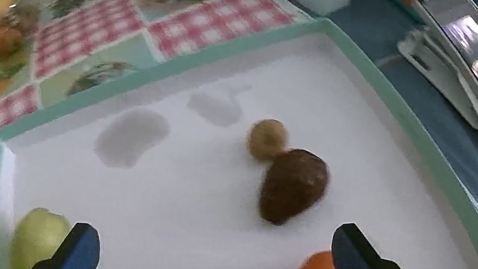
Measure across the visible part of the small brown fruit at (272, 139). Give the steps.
True size ≈ 2.4 cm
Opposite edges: (248, 139), (287, 139)
Size in pixels = 287 − 248 = 39 px
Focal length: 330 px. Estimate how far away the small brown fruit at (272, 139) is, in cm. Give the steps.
Distance from the camera = focal length × true size / size in pixels = 330 × 2.4 / 39 = 20.3 cm
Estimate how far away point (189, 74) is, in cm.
24.5
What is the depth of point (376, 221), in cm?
17.3
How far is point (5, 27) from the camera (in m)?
0.311
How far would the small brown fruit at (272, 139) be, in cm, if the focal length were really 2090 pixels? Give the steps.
Distance from the camera = focal length × true size / size in pixels = 2090 × 2.4 / 39 = 128.6 cm
